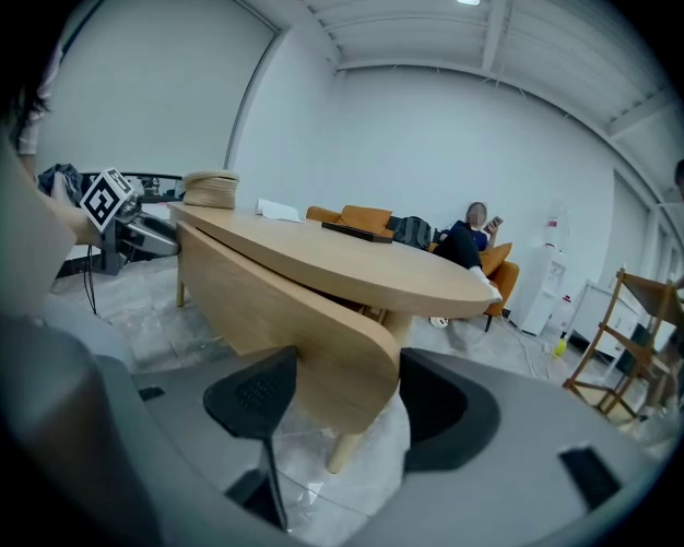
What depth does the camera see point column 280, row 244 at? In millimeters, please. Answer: Approximately 137 millimeters.
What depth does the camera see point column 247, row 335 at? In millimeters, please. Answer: Approximately 124 millimeters.
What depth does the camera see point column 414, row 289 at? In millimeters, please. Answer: Approximately 100 millimeters.
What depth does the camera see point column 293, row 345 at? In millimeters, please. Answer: Approximately 102 millimeters.
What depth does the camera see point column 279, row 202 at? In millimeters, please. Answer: Approximately 1792 millimeters.
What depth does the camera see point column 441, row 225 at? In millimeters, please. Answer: Approximately 1492 millimeters.
